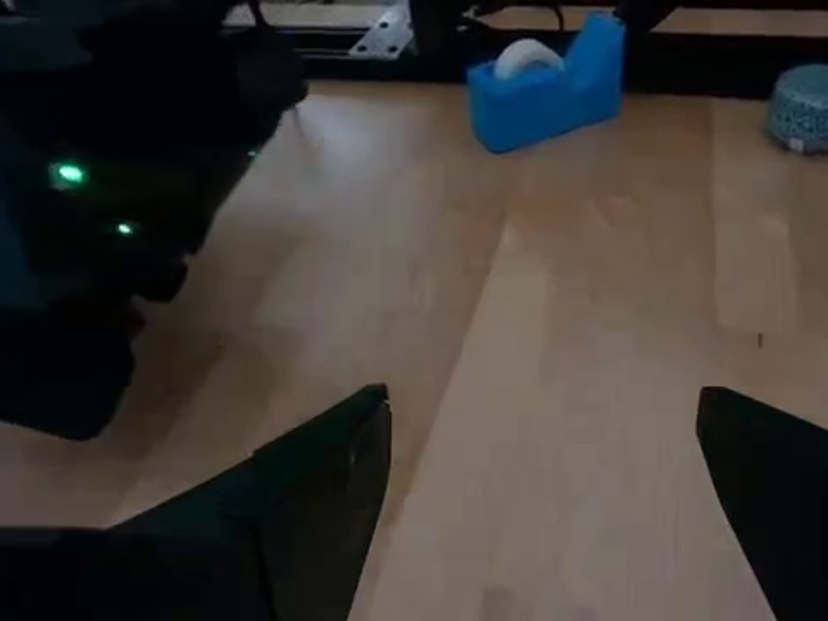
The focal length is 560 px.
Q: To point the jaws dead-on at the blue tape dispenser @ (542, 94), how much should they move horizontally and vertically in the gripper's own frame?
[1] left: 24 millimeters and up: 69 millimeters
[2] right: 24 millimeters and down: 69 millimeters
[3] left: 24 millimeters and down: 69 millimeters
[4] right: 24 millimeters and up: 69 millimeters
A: [4] right: 24 millimeters and up: 69 millimeters
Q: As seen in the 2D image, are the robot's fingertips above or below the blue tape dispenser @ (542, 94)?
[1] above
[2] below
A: [2] below
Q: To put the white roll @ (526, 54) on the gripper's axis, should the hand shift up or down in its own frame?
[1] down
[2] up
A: [2] up
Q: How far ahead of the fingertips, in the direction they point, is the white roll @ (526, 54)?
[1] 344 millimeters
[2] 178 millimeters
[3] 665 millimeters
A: [1] 344 millimeters
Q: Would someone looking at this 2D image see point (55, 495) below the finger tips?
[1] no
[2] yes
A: [2] yes
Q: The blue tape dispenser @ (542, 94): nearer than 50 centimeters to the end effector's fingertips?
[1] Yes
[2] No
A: [1] Yes
